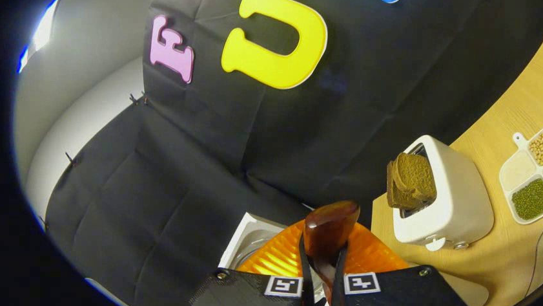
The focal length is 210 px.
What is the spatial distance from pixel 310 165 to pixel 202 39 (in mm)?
618

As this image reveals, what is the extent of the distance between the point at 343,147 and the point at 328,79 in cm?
23.8

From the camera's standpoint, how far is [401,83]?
392 millimetres

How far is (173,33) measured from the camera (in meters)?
0.616

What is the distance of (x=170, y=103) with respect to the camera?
32.36 inches

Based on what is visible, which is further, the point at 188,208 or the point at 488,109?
the point at 188,208

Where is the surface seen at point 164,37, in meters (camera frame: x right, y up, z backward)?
(-0.482, 0.495, -0.649)

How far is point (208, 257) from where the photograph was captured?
2.747 feet

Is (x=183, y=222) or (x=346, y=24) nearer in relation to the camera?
(x=346, y=24)

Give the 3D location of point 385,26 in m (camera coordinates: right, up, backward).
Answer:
(0.232, 0.311, -0.322)

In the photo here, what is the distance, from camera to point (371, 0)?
294 millimetres

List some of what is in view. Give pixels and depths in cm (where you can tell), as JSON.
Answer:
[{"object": "desk", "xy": [525, 88]}, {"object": "white toaster", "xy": [455, 198], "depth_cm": 21.1}, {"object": "spoon handle", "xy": [328, 230], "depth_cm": 9.1}]

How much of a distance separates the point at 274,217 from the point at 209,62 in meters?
0.699

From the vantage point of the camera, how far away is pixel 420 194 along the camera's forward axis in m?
0.259

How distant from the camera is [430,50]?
30.2 cm

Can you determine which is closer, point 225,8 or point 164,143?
point 225,8

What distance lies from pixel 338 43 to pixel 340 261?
48.9 cm

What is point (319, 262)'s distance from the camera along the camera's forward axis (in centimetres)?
9.9
